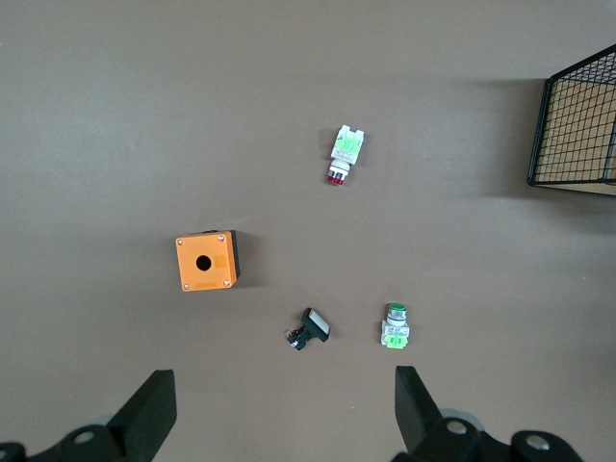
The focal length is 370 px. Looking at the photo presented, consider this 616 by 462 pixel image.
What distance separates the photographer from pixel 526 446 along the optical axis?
95 mm

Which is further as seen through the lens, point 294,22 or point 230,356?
point 230,356

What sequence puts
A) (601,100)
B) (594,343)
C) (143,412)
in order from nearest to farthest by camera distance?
(143,412), (601,100), (594,343)

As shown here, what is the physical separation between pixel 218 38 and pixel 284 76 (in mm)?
111

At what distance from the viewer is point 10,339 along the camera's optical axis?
602 mm

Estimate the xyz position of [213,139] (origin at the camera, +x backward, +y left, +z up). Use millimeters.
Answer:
(-559, 147, 144)

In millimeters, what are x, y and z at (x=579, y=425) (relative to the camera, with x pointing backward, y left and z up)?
(-608, -442, -313)

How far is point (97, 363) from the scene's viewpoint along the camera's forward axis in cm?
60.7

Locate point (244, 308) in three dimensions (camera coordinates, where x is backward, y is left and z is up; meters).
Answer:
(-0.592, 0.105, -0.116)

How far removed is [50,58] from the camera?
0.55m

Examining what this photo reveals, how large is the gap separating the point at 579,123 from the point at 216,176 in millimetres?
537

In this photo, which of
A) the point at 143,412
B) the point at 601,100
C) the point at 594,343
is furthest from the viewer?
the point at 594,343

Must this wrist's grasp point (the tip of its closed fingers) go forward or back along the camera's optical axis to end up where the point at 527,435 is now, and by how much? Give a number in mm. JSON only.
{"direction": "back", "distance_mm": 64}

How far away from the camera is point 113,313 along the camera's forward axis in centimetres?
59.5

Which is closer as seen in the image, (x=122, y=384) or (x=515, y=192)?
(x=515, y=192)

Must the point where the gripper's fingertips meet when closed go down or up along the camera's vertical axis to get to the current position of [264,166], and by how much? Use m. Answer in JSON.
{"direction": "up", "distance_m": 0.167}

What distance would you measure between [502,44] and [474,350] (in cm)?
46.6

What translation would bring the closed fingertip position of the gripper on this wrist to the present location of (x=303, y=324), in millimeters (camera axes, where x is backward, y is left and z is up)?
(-422, 1, -79)

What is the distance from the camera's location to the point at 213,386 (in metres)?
0.61

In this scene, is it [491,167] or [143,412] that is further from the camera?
[491,167]

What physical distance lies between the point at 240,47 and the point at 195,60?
68 mm

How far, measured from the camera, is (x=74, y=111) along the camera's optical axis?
0.56m

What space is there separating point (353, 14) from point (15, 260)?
25.25 inches

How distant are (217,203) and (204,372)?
10.91 inches

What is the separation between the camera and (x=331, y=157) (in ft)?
1.79

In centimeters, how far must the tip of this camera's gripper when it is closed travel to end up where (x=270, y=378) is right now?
47.7

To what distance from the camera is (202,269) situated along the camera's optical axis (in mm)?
524
